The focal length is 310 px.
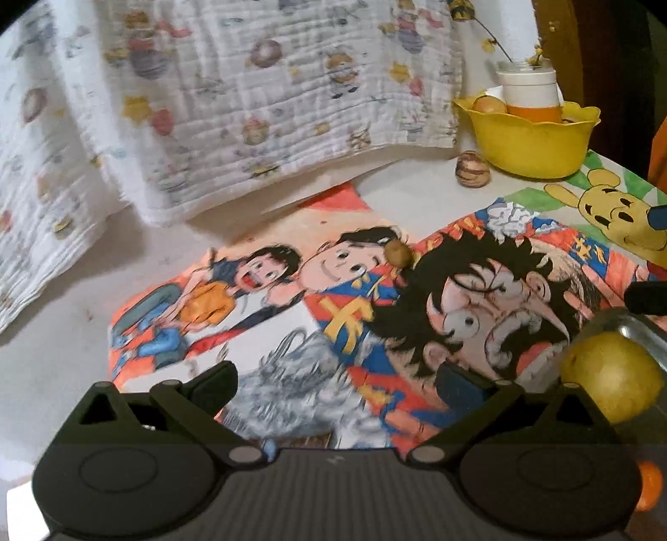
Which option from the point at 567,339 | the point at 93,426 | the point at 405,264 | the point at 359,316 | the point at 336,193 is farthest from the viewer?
the point at 336,193

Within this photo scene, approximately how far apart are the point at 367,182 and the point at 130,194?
30.2cm

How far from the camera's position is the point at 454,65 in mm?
345

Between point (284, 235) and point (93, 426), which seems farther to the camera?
point (284, 235)

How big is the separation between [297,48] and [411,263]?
26.4cm

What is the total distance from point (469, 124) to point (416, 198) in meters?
0.177

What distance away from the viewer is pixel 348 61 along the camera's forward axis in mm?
304

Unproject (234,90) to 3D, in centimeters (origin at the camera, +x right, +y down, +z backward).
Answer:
(-10.3, -18.9, -27.3)

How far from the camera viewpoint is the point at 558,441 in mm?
50

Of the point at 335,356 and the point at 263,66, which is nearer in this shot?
the point at 335,356

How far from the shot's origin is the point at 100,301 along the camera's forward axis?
33.7 centimetres

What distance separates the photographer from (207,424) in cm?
6.8

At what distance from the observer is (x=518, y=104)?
31.2 cm

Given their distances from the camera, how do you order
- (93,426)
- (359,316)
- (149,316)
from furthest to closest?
(149,316) > (359,316) > (93,426)

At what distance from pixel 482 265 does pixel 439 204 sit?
0.127 metres

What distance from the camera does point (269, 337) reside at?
0.262 m

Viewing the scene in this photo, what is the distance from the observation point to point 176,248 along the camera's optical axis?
35.9 cm

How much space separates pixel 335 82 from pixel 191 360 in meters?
0.334

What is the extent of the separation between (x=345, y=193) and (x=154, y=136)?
25.4 cm

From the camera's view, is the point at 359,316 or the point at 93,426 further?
the point at 359,316

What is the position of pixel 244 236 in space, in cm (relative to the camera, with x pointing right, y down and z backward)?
(-11.4, -4.4, -38.5)

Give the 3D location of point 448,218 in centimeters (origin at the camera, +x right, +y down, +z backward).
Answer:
(13.1, -6.1, -33.6)

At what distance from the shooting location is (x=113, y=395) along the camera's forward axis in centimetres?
7.0
